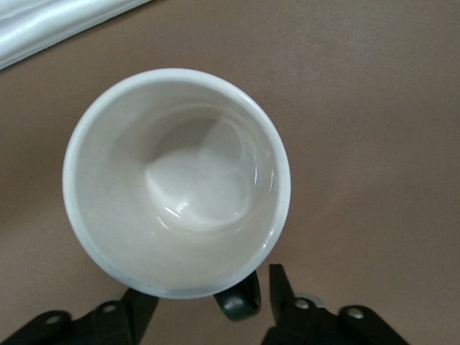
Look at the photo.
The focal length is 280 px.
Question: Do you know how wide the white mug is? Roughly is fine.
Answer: 93 millimeters

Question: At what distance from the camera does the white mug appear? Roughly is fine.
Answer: 185 millimeters

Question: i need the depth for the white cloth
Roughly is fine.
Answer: 185 millimeters

